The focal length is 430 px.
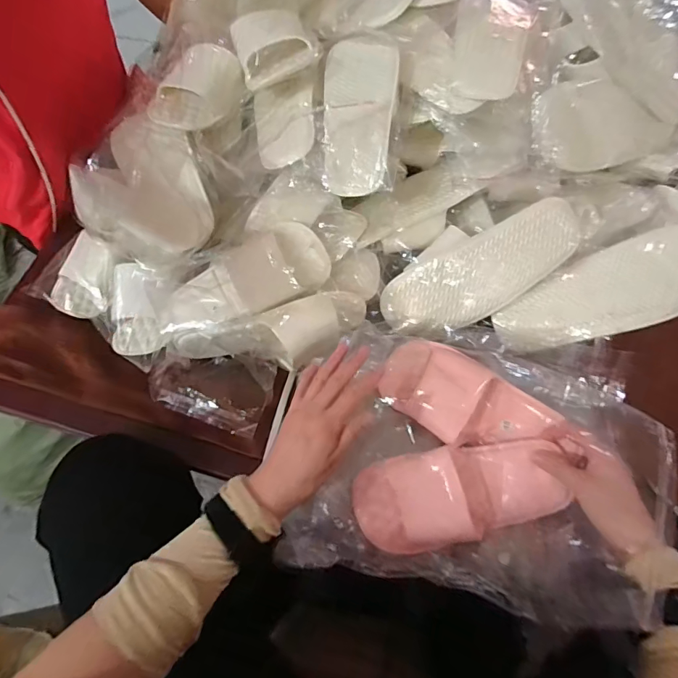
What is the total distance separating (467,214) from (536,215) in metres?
0.09

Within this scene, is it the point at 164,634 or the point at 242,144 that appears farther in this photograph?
the point at 242,144

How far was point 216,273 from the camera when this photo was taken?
0.57 m

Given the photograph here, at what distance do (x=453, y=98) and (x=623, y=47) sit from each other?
23.2cm

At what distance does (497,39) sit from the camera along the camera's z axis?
1.660ft

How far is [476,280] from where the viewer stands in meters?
0.55

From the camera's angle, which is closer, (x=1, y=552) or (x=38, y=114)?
(x=38, y=114)

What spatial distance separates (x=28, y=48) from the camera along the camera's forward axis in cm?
49.1

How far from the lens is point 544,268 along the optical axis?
21.69 inches

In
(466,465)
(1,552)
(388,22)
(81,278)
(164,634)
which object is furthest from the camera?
(1,552)

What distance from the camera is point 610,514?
1.372 ft

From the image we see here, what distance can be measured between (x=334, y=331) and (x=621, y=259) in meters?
0.38

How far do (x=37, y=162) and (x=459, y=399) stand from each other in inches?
25.67

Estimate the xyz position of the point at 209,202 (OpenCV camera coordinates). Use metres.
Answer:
(-0.170, -0.182, 0.551)

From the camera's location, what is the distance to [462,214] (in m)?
0.58

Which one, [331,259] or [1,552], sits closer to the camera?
[331,259]

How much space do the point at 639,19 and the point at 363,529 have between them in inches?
28.64

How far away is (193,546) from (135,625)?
6.4 cm

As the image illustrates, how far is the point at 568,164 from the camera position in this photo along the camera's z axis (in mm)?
538

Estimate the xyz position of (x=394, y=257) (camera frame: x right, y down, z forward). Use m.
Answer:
(0.073, -0.108, 0.549)

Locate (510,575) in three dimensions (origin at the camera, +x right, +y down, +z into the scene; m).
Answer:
(0.172, 0.234, 0.452)

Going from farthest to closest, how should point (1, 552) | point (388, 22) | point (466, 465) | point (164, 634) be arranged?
point (1, 552), point (388, 22), point (466, 465), point (164, 634)

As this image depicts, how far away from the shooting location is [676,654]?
336 millimetres
